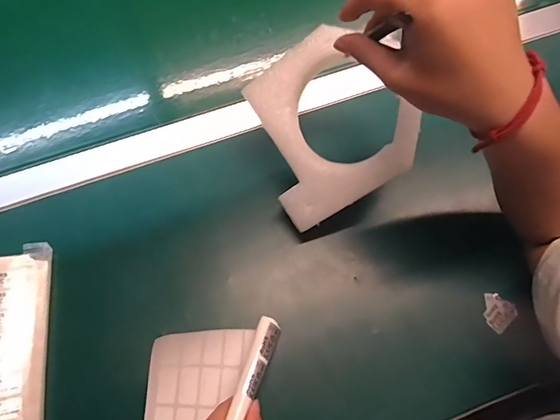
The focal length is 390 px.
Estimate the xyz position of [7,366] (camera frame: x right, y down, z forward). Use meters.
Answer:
(-0.244, 0.140, 0.349)

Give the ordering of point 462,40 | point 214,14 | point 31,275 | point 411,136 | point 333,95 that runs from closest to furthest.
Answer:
point 462,40 < point 411,136 < point 31,275 < point 333,95 < point 214,14

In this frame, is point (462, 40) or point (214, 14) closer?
point (462, 40)

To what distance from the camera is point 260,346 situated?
349mm

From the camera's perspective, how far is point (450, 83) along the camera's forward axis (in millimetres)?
227

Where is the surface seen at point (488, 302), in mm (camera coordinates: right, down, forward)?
(206, 91, 384)

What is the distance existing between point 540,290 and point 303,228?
20.6 cm

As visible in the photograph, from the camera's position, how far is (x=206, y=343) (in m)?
0.36

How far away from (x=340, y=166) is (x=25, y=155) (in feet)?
1.17

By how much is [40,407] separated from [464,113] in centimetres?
42.1

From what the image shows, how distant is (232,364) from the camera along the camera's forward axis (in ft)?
1.20

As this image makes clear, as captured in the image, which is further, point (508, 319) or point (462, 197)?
point (462, 197)

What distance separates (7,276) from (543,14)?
999 millimetres

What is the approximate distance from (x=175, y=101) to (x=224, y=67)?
0.254 ft

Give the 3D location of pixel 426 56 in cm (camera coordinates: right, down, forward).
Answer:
(8.5, -8.9, 22.5)

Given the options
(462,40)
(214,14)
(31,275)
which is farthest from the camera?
(214,14)

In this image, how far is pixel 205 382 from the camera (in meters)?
0.36

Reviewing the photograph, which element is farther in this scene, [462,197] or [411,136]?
[462,197]

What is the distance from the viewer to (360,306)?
390 millimetres

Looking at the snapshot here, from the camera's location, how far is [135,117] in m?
0.47

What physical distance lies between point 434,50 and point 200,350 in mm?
310

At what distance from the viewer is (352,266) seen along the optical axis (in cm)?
39.8

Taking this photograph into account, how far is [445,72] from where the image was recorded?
224 mm
